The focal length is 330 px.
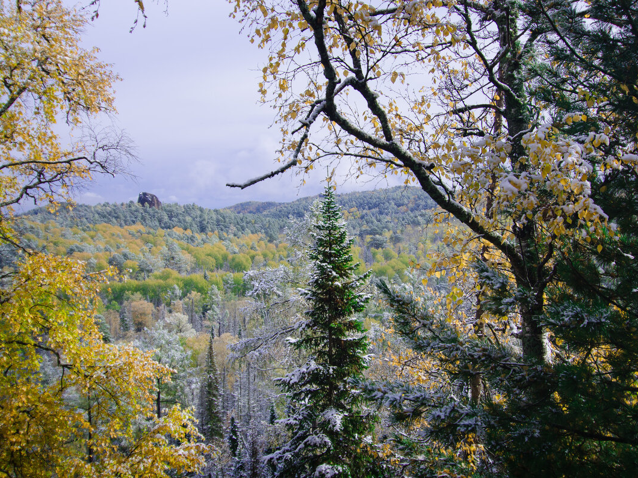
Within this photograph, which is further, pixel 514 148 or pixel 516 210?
pixel 514 148

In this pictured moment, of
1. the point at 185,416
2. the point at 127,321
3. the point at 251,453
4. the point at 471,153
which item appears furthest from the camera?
the point at 127,321

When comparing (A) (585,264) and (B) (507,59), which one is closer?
(A) (585,264)

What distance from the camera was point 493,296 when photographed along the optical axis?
2.72m

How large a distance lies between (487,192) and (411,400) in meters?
1.77

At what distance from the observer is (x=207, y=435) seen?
2579cm

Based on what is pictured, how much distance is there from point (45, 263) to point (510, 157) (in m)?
6.58

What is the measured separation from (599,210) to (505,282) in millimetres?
879

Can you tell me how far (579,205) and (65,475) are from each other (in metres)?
6.95

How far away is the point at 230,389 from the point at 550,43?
1584 inches

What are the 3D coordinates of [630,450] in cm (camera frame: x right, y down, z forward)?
(176, 120, 182)

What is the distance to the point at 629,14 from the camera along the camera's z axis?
7.92ft

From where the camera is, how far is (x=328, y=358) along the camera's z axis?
25.8 ft

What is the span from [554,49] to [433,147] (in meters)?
1.34

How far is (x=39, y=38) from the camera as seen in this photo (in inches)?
221

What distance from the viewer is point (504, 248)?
3065 millimetres

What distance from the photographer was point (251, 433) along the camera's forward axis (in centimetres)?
2371

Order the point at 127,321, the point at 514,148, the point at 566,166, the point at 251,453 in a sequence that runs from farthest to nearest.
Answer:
the point at 127,321 > the point at 251,453 > the point at 514,148 > the point at 566,166

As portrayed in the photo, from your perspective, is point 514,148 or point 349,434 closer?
point 514,148

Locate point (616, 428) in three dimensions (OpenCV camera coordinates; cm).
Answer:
(174, 112, 189)

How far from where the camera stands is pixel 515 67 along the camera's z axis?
142 inches

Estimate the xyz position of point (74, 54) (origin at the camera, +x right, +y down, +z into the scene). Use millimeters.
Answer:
(-4209, -3187, 5901)

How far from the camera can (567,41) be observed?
2.89 m
